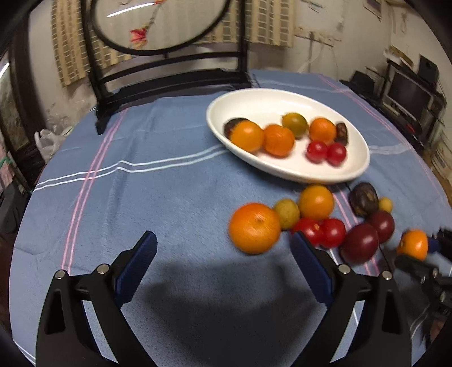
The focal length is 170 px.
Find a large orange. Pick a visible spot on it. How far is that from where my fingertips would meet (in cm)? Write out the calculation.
Where the fingertips would meet: at (223, 230), depth ≈ 13.1 cm
Large orange: at (255, 227), depth ≈ 12.6 cm
Ahead = object depth - fingertip depth = 12.6 - 13.1 = -0.5 cm
Right of the fingertips ≈ 2.4 cm
Down from the fingertips ≈ -0.3 cm
Straight-line distance = sqrt(ahead^2 + right^2 + down^2) = sqrt((-0.5)^2 + 2.4^2 + (-0.3)^2) = 2.5 cm
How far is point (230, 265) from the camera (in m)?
0.135
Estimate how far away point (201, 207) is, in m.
0.172
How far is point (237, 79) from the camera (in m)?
0.348
